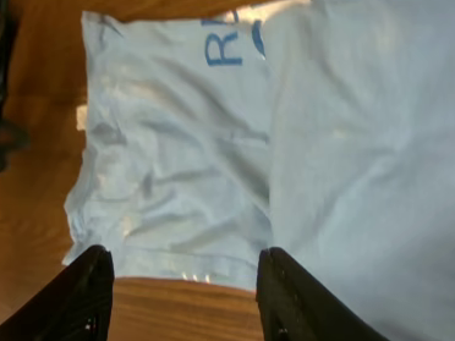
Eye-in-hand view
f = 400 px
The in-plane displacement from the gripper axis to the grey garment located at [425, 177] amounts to 143 millimetres to the right and 57 millimetres down.
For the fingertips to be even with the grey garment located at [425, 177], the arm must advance 129 millimetres.
